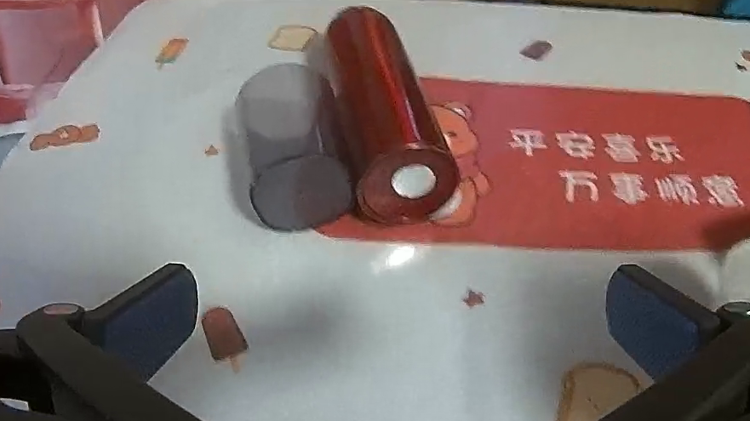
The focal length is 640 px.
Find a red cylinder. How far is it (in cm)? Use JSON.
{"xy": [388, 129], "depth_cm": 38.3}
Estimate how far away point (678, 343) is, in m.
0.102
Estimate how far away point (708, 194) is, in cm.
40.7
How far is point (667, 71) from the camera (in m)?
0.531
